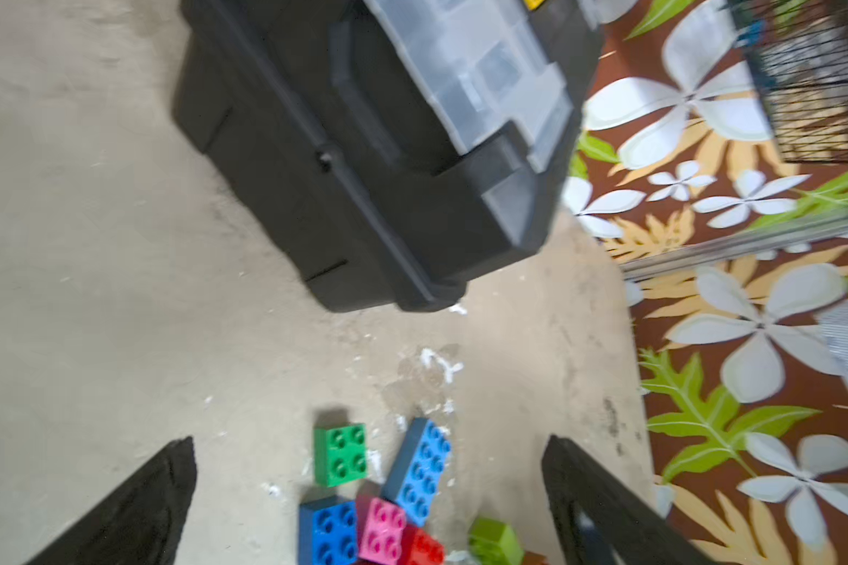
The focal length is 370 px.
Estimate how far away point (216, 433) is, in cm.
21.5
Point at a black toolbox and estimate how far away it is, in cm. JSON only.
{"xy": [390, 213], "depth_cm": 18.5}
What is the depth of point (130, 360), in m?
0.197
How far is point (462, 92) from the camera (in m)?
0.144
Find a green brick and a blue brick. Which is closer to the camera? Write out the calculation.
Green brick: pixel (340, 445), depth ≈ 24.4 cm
Blue brick: pixel (412, 483), depth ≈ 27.3 cm
Depths: 24.4 < 27.3
Closer to the camera: green brick
